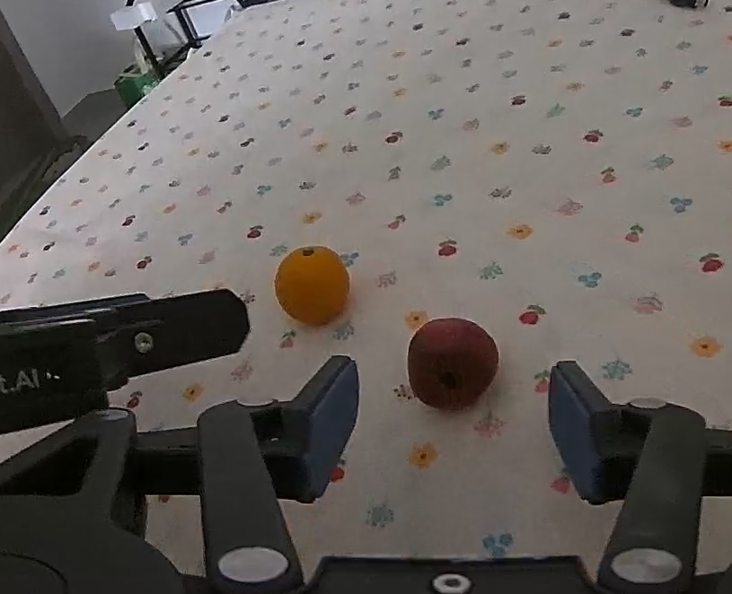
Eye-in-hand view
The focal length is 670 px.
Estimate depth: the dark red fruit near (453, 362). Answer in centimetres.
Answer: 17.4cm
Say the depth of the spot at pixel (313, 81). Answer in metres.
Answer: 0.365m
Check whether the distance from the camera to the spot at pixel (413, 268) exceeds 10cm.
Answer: Yes
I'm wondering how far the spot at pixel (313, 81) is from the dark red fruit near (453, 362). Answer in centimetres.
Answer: 24.2cm
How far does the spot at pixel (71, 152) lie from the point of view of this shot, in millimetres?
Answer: 2384mm
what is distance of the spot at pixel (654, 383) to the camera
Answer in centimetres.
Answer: 16.3cm
